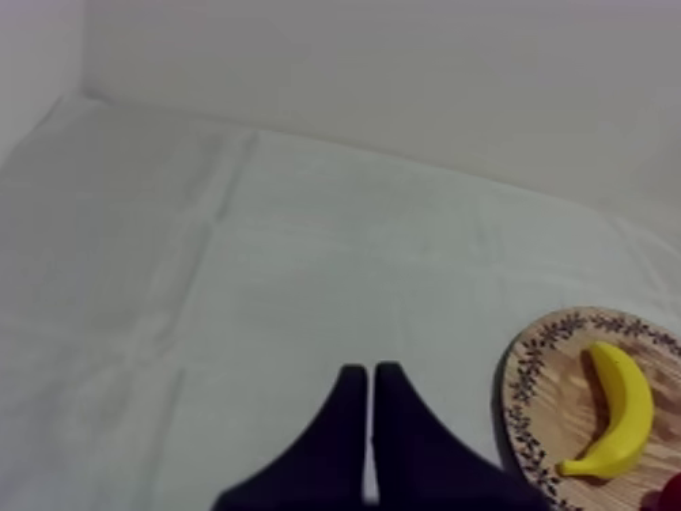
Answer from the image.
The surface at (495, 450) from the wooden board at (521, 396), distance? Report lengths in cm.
Straight line: 5.5 cm.
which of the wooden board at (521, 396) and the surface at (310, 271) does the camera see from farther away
The surface at (310, 271) is the farther one.
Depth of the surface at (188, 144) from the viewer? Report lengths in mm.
Estimated at 594 mm.
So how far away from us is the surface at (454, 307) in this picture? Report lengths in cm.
Estimated at 46.4 cm.
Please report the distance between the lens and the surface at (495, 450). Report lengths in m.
It's 0.345 m away.
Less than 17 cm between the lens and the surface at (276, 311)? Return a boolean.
False
